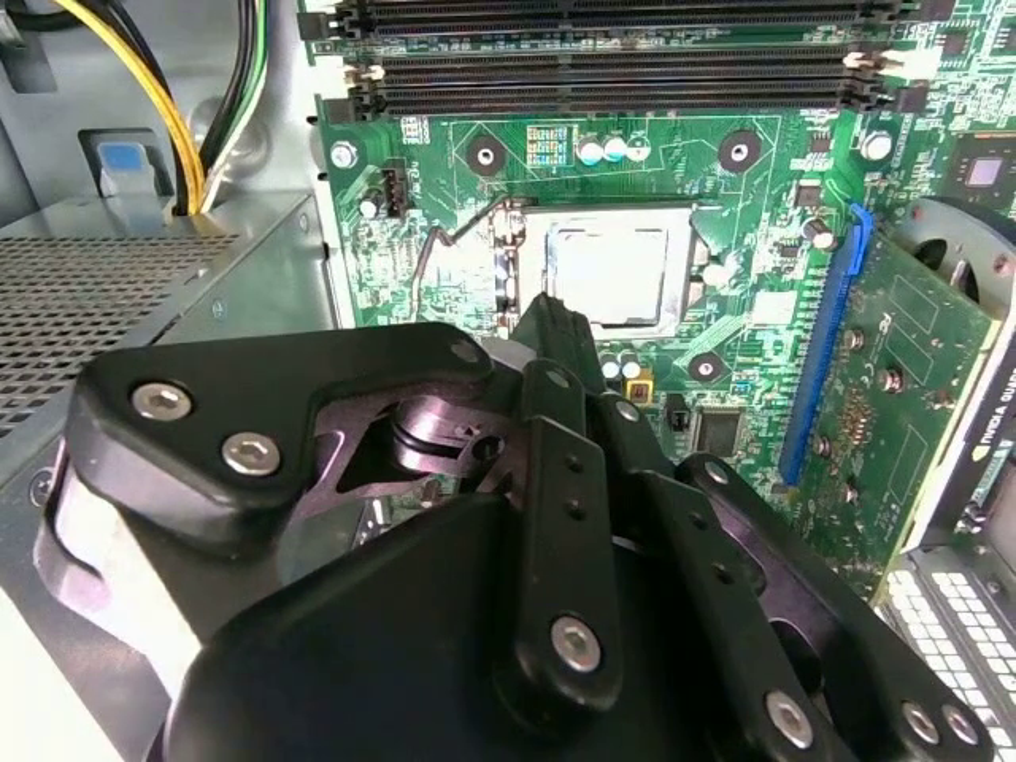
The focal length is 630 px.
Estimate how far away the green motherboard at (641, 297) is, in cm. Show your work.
True span ≈ 18.2 cm
Opposite edges: (343, 297), (962, 297)
Span in the image = 962 - 343 = 619 px
Distance = focal length * true span / span in the image = 630 * 18.2 / 619 = 18.5 cm
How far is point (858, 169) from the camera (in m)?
0.185
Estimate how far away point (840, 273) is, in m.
0.193
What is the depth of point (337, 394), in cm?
8.8
